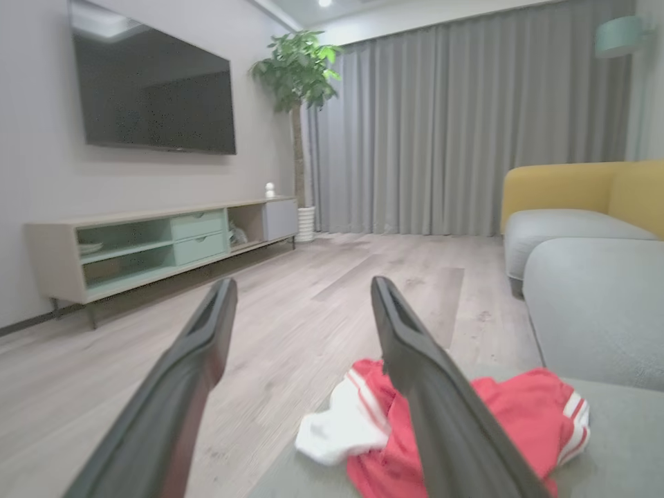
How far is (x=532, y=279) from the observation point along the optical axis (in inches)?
51.32

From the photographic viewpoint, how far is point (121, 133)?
1.808m

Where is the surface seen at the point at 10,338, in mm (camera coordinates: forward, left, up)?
(1395, 1507, -418)

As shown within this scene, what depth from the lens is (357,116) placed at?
3898 mm

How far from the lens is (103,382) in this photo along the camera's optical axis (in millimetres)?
1064

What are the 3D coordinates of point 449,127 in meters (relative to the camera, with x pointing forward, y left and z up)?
(3.570, -1.185, 1.235)

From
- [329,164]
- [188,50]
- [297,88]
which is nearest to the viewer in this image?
[188,50]

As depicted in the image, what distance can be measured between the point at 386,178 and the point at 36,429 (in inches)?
142.91

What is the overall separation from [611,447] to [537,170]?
2.886 meters

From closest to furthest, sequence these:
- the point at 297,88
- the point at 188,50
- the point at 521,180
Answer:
the point at 188,50 → the point at 521,180 → the point at 297,88

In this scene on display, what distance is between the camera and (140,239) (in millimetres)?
1947

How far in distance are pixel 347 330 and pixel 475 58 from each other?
10.445 feet

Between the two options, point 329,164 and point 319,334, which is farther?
point 329,164

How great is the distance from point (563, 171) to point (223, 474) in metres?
2.913

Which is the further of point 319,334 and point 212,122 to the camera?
point 212,122

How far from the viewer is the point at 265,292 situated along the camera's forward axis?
1.982 meters

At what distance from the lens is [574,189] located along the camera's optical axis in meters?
2.549

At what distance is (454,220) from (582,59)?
172.9cm

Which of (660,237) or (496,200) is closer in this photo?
(660,237)

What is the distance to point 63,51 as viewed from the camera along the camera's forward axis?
5.281 feet

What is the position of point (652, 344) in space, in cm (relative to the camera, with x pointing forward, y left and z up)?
(56.4, -52.5, -15.6)

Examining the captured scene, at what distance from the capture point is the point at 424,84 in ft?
11.750

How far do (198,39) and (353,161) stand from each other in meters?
2.056
